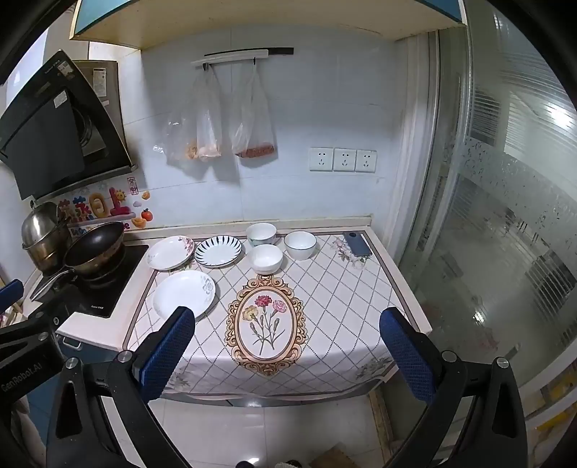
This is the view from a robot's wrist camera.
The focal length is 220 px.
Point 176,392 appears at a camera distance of 62.5 centimeters.
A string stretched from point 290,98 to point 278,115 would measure 7.3 centimeters.
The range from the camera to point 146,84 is 52.4 centimeters.
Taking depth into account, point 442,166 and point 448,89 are 26.7 centimeters apart.
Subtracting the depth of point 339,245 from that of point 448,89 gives -42.4 centimeters.
